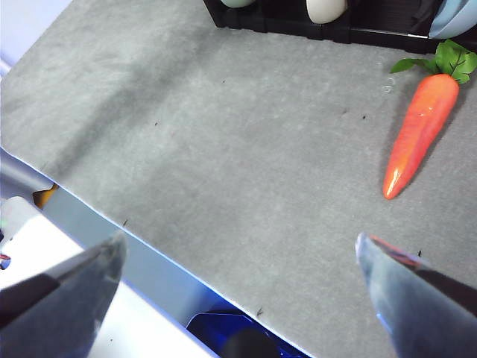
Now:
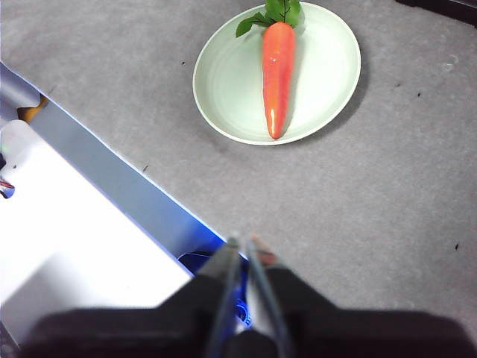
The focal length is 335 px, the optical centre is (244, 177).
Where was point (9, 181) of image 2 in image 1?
[5, 253]
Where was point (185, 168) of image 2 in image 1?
[160, 217]
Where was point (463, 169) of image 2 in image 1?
[413, 178]
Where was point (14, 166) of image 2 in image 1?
[10, 239]
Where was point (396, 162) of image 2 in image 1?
[350, 181]
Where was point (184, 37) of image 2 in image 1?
[156, 102]
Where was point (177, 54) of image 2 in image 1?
[150, 117]
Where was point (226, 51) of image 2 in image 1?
[192, 108]
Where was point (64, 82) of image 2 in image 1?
[55, 157]
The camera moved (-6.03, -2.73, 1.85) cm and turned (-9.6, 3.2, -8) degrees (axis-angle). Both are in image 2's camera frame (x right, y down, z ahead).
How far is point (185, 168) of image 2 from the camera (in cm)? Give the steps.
Match in image 1: (160, 217)
Lens distortion: small
With the camera's turn undone = (160, 217) rotated by (9.6, -3.2, 8) degrees = (139, 147)
Shift in x = 139 − 185 = -46 px
Pixels from centre = 139 − 244 = -105 px
Depth = (focal length × move right − pixels from centre × move ahead) / shift = (335 × (-6.03) − (-105) × 1.85) / (-46) = (-2020.05 − (-194.25)) / (-46) = -1825.8 / (-46) = 39.7 cm
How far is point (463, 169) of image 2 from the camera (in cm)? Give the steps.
Match in image 1: (413, 178)
Lens distortion: small
With the camera's turn undone = (413, 178) rotated by (9.6, -3.2, 8) degrees = (393, 144)
Shift in x = 393 − 463 = -70 px
Pixels from centre = 393 − 244 = 149 px
Depth = (focal length × move right − pixels from centre × move ahead) / shift = (335 × (-6.03) − 149 × 1.85) / (-70) = (-2020.05 − 275.65) / (-70) = -2295.7 / (-70) = 32.8 cm
